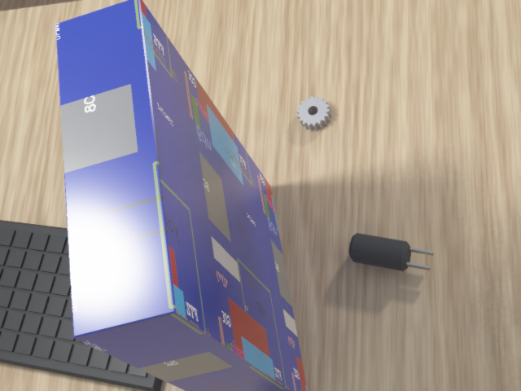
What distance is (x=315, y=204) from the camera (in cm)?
72.0

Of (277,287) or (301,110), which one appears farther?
(301,110)

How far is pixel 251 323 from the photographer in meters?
0.538

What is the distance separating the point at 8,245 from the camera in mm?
774

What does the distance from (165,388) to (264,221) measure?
0.544 ft

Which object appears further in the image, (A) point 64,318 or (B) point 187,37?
(B) point 187,37

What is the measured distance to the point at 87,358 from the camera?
0.706 meters

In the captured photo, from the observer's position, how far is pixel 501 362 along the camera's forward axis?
0.625 m

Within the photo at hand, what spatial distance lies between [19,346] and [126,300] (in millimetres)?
360

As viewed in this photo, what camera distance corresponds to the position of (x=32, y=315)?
737 mm

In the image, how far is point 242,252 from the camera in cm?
56.8

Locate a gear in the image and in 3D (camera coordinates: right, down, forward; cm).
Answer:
[317, 118], at (5.1, -6.9, 73.8)

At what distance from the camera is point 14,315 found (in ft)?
2.437

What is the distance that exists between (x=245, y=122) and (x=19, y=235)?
0.781 ft

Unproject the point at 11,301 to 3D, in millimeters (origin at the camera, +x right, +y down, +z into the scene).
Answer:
(-228, 97, 753)

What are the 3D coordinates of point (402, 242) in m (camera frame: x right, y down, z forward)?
(0.114, 0.037, 0.658)

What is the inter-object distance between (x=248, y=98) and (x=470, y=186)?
22.6cm

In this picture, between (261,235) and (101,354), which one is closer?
(261,235)
